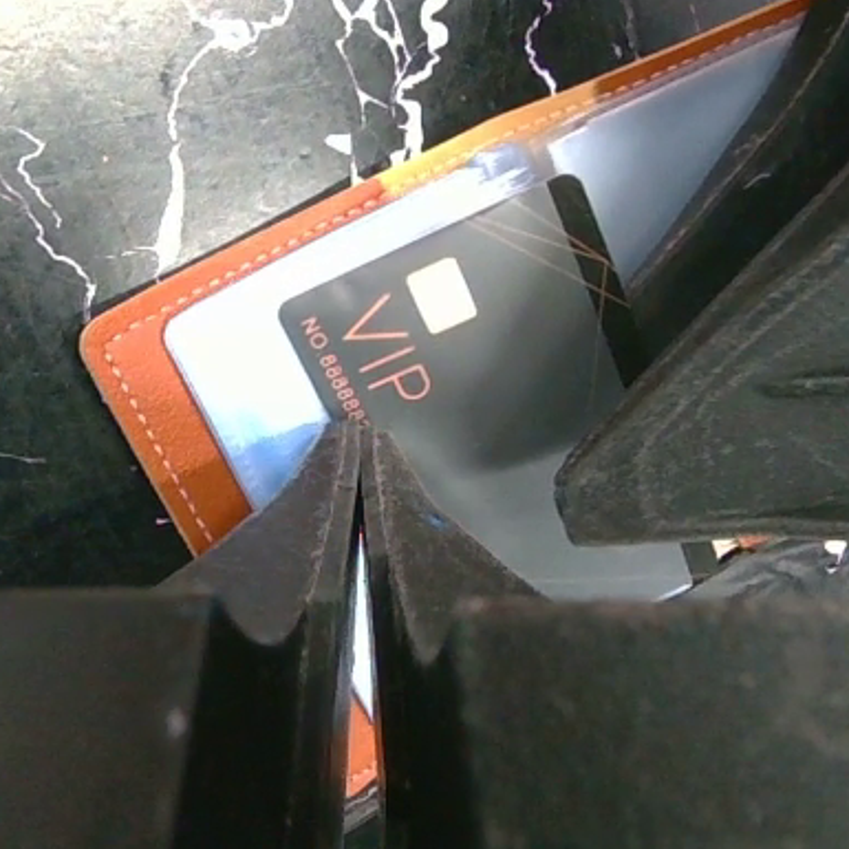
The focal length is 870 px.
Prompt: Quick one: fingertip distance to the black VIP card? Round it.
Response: I'd put it at 3 centimeters.

